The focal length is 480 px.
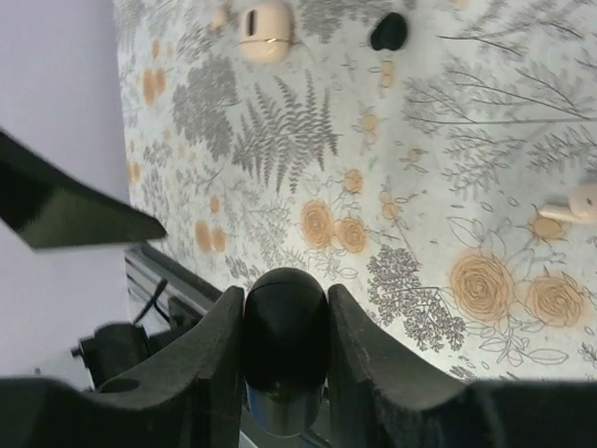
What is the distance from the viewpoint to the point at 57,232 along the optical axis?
212mm

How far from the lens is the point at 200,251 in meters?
0.572

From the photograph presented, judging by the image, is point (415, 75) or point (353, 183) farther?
point (353, 183)

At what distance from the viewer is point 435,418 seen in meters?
0.042

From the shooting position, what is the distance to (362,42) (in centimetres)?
31.7

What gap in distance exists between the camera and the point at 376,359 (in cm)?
8.6

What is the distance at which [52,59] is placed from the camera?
693 mm

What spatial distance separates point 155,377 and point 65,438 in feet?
0.140

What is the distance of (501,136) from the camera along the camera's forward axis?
0.823ft

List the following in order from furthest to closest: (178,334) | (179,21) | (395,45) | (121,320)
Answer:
(121,320) → (178,334) → (179,21) → (395,45)

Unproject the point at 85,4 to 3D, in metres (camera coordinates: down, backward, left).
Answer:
(-0.326, -0.706, 0.317)

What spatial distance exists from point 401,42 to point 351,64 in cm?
4.8

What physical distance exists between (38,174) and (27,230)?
0.035 m

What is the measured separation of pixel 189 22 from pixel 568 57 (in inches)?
15.70

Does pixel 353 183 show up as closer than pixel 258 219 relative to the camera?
Yes

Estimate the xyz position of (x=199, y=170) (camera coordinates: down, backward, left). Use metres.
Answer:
(-0.060, -0.539, 0.112)

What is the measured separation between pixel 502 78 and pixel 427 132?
0.053 m

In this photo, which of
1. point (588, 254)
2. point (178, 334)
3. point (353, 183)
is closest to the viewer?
point (588, 254)

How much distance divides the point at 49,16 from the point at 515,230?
70.5cm

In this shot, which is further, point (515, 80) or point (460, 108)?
point (460, 108)

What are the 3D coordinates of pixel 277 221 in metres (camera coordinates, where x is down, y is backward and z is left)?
(-0.002, -0.428, 0.019)

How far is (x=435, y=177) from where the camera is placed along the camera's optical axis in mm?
288

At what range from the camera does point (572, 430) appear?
0.031 metres
